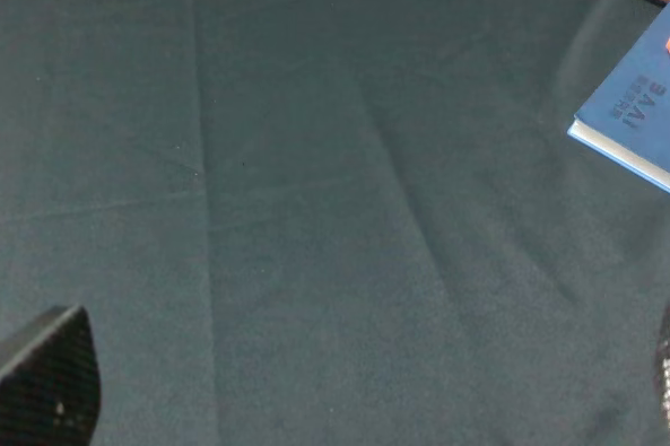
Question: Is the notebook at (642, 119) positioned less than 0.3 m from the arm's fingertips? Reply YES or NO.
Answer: NO

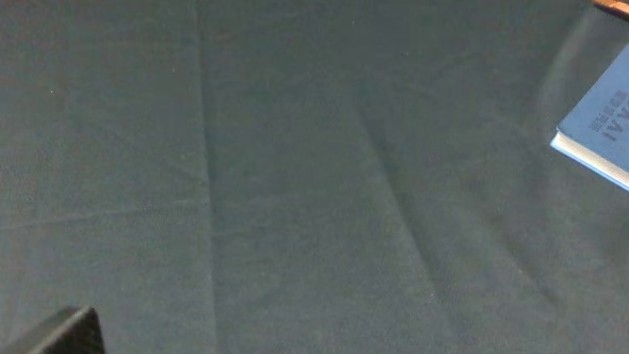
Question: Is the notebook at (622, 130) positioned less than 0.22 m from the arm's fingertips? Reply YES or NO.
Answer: NO

